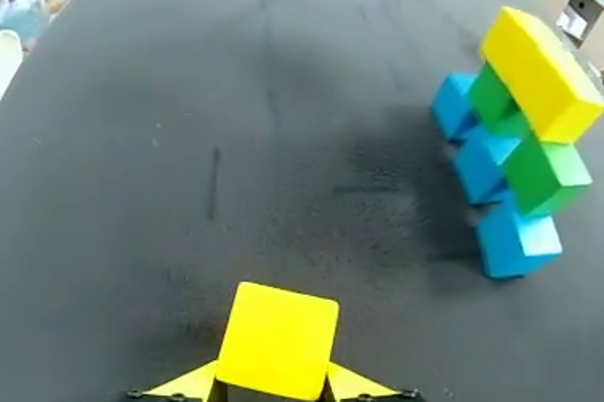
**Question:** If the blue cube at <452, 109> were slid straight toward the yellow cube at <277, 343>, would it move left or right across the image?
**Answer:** left

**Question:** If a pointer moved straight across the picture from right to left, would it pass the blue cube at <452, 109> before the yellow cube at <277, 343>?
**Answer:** yes

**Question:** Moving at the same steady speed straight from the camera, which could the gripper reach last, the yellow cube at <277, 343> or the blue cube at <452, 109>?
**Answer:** the blue cube

